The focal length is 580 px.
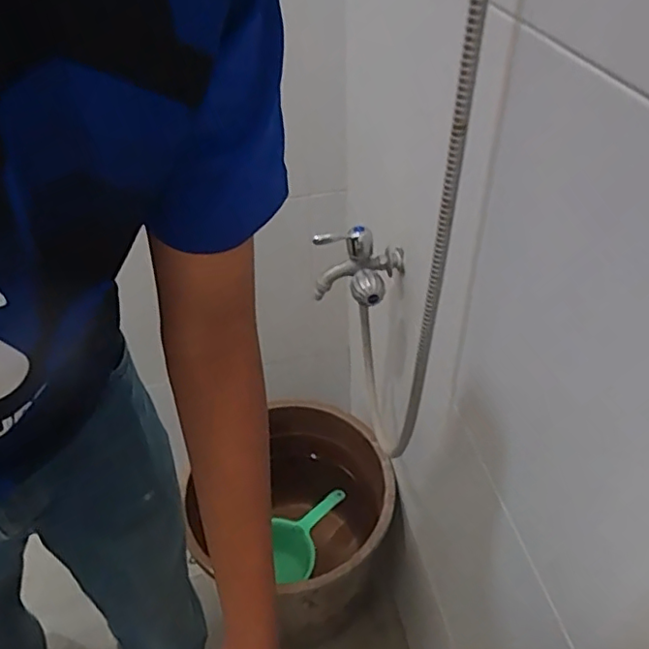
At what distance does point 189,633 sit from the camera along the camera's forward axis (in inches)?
31.48

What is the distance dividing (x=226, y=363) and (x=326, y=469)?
812mm

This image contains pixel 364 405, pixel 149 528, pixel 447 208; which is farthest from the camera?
pixel 364 405

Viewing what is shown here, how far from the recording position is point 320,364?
1.322 meters

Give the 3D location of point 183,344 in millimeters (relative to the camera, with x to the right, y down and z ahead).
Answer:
(-99, 14, 412)

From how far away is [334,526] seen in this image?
1.294m

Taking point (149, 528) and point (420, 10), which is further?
point (420, 10)

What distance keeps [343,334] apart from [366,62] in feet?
1.979

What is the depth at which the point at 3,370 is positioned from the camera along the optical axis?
0.303m

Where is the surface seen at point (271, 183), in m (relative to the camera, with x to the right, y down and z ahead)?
(-0.034, -0.091, 0.376)

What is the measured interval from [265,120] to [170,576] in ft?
1.900

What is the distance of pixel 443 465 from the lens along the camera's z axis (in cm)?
75.6

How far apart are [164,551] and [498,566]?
14.64 inches

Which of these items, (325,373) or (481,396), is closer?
(481,396)

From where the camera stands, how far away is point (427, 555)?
2.956 ft

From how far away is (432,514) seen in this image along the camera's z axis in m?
0.835

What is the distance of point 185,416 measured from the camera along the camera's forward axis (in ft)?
1.448

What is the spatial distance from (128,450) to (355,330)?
0.753 meters

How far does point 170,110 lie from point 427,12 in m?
0.549

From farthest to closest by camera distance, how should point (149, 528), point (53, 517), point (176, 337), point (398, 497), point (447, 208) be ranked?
point (398, 497), point (149, 528), point (53, 517), point (447, 208), point (176, 337)

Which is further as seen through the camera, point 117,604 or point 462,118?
point 117,604

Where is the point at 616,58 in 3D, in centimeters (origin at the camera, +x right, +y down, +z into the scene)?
(15.6, -14.2, 31.2)

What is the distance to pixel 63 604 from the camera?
108.3cm
